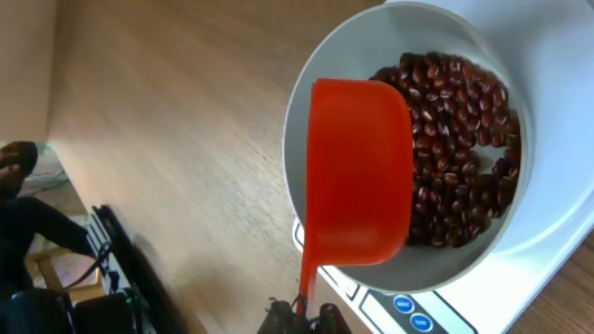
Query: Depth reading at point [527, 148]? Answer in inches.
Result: 5.3
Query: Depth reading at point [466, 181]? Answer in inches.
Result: 7.4
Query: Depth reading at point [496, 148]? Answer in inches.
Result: 7.1
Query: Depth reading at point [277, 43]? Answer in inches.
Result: 13.8
